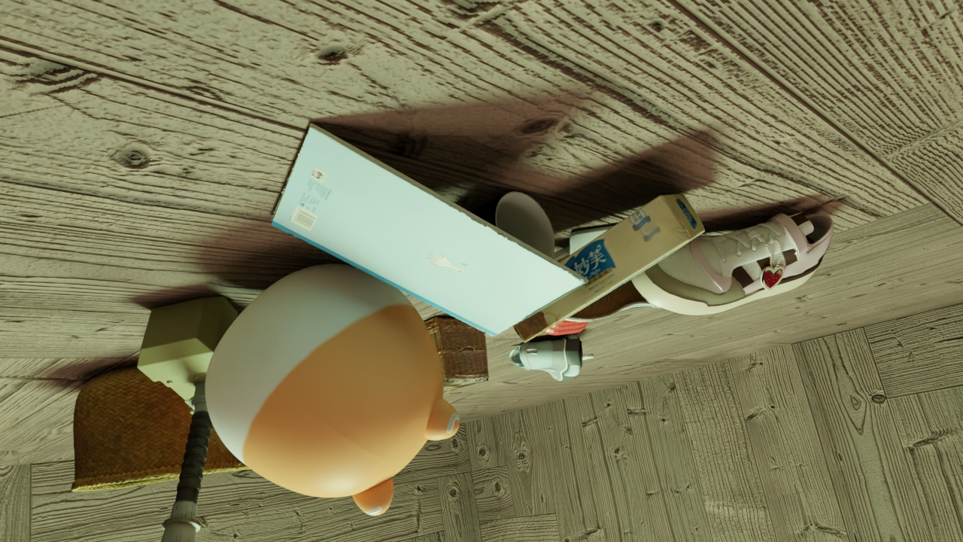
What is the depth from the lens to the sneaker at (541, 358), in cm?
162.8
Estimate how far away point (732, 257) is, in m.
0.854
